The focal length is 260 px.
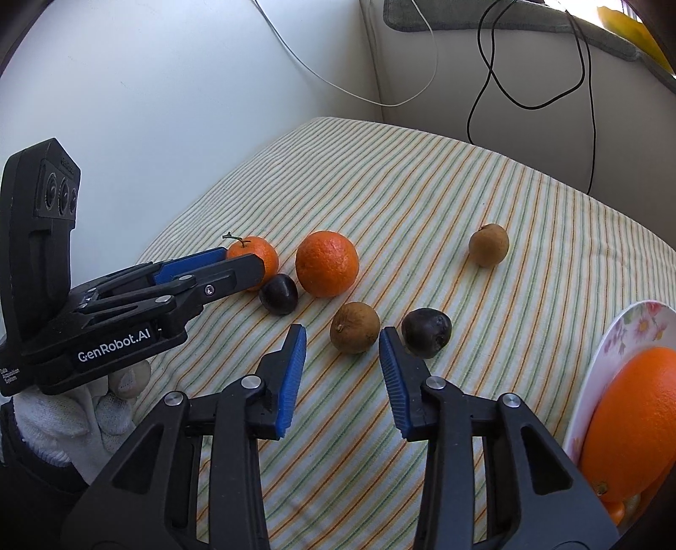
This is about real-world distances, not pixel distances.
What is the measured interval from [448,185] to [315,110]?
269 millimetres

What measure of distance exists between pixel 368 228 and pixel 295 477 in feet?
0.540

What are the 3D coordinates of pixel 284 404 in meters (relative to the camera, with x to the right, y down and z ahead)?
(-0.017, 0.042, 0.072)

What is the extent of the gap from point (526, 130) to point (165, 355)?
52.5 cm

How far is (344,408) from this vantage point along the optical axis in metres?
0.116

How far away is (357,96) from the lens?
394mm

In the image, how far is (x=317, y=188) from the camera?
0.749 ft

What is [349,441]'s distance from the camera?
0.105m

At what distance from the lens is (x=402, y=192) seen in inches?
7.94

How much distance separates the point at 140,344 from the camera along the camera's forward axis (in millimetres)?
71

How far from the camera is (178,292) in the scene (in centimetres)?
10.0

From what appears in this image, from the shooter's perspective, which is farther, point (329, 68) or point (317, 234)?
point (329, 68)

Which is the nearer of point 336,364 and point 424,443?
point 424,443

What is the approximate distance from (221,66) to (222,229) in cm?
20.5

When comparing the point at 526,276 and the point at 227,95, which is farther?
the point at 227,95

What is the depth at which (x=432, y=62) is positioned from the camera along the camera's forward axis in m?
0.308

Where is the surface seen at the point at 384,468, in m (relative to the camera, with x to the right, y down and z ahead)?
(0.021, 0.093, 0.093)
